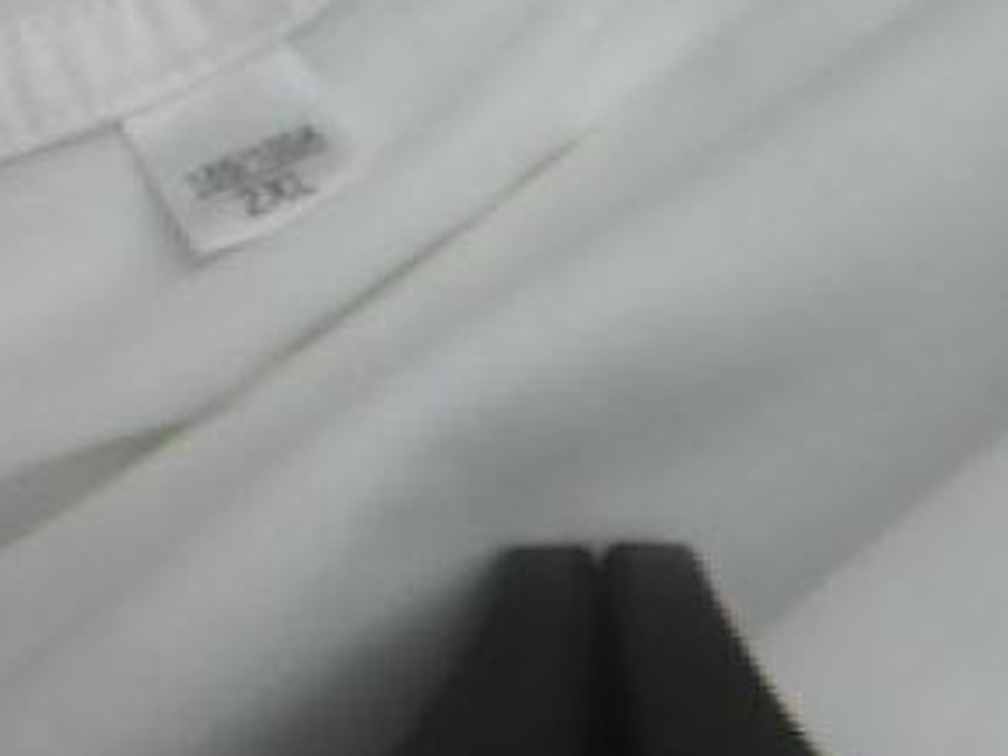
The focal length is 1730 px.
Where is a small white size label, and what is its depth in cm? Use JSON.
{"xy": [246, 145], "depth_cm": 13.5}
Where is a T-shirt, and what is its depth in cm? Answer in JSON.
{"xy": [946, 47], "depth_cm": 14.5}
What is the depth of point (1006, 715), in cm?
15.0
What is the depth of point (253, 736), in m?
0.119
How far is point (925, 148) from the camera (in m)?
0.141
